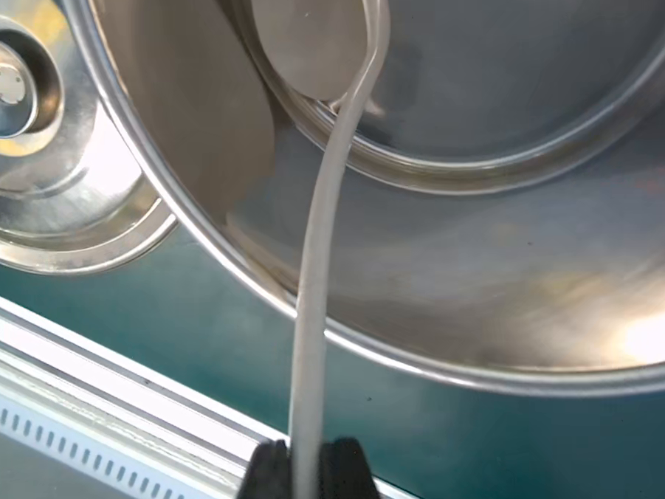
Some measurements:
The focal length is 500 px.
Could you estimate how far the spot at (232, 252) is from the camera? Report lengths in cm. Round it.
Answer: 15cm
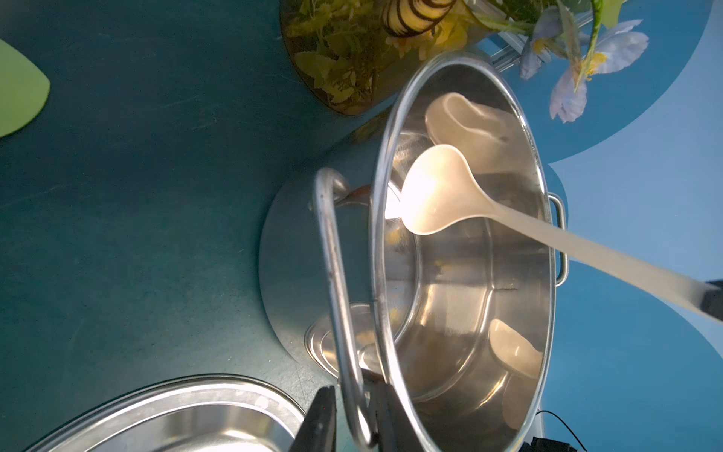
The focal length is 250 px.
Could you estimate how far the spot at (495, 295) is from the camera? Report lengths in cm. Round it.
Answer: 29cm
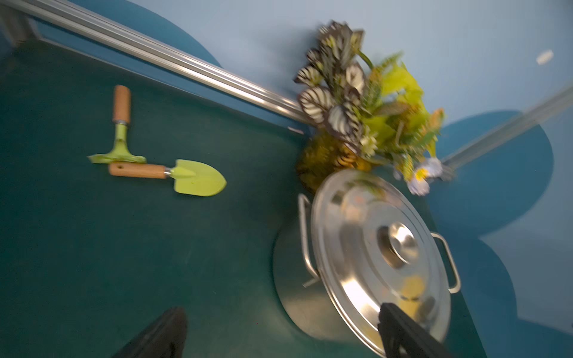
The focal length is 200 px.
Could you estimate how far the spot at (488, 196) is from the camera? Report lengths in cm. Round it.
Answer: 65cm
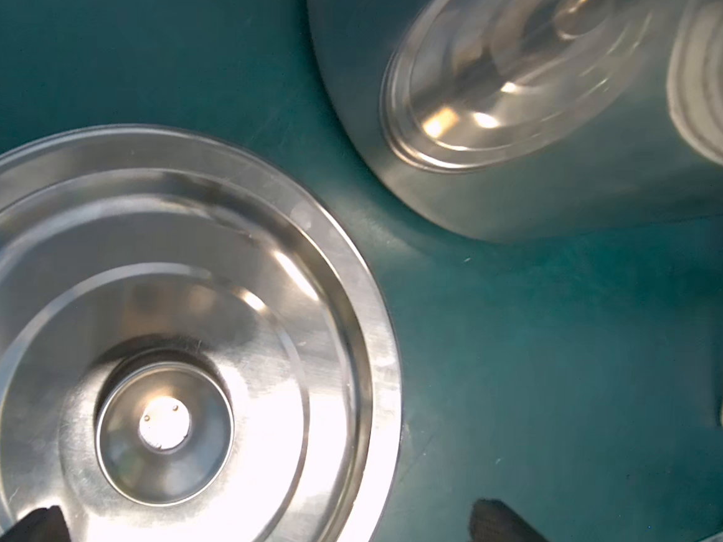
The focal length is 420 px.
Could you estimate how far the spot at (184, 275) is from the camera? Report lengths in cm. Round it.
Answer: 19cm
